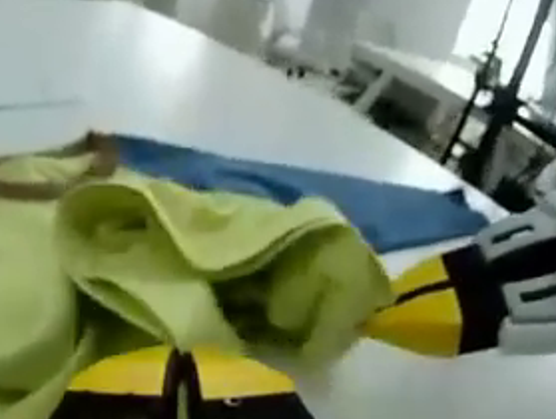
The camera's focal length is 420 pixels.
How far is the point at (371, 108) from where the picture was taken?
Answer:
2236 millimeters
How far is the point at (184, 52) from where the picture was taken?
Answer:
675 millimeters
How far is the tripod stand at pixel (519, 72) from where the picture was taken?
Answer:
746 millimeters
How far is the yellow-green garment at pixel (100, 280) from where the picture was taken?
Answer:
174 millimeters
